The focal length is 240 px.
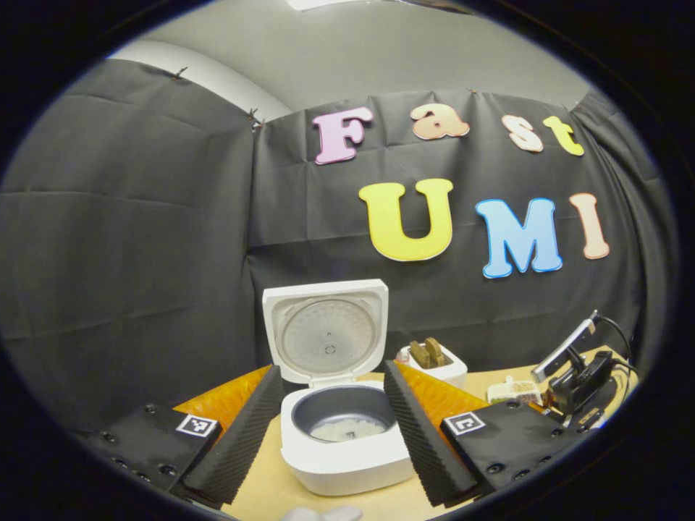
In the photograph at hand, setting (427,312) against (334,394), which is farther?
(427,312)

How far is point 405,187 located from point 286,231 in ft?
1.785

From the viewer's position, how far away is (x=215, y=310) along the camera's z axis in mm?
786

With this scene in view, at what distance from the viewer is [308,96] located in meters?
2.197

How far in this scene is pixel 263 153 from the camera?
1.060 metres

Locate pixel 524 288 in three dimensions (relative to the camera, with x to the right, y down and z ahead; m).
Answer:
(0.680, 0.117, 0.687)

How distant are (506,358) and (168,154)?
1.614m

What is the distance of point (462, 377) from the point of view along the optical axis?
0.459 metres

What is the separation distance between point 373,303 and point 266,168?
0.969 metres

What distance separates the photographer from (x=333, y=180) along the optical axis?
3.074ft

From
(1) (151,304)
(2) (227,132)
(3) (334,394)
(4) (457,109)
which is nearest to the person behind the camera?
(3) (334,394)

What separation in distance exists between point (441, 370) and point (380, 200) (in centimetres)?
70.1

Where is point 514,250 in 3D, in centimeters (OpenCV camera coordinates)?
(62.8, -4.6, 70.1)

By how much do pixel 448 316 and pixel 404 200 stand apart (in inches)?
20.74

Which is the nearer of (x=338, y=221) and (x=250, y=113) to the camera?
(x=338, y=221)

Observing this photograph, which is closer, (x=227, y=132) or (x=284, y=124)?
(x=227, y=132)

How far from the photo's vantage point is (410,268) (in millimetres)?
835

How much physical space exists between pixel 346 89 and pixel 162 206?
101.80 inches

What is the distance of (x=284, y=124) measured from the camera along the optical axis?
3.453 feet

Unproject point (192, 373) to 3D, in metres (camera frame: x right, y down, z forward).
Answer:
(-0.562, 0.473, 0.609)

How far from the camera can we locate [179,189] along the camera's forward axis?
26.23 inches

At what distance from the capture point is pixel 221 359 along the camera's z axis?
0.754 metres

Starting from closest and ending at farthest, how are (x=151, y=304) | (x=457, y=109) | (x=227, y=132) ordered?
(x=151, y=304), (x=457, y=109), (x=227, y=132)
